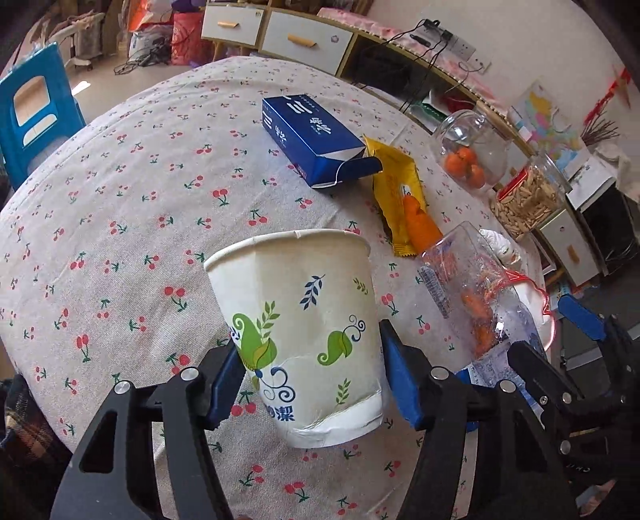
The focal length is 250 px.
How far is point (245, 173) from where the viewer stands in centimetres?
19.7

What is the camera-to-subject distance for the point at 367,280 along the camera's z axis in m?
0.101

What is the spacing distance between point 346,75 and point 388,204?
83.2 cm

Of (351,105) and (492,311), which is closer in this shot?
(492,311)

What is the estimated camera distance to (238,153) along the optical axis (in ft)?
0.676

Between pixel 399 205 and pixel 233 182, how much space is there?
0.148 m

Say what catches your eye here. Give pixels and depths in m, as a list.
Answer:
- white paper cup (300, 320): 0.081 m
- cherry-print tablecloth (140, 199): 0.156 m

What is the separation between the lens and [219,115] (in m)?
0.229

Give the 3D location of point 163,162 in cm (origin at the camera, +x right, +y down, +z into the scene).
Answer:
(-13.7, -9.2, 17.8)

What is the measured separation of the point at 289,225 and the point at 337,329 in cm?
11.5

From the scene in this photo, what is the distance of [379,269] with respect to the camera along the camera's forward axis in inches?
7.63

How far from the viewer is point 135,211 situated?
15.0cm

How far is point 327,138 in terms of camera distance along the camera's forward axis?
0.617 feet

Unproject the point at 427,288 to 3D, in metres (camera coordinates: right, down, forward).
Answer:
(0.099, 0.021, 0.201)

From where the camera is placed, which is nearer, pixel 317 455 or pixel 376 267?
pixel 317 455

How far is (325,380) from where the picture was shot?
7.8cm

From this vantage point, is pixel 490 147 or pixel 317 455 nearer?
pixel 317 455

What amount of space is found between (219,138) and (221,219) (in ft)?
0.348
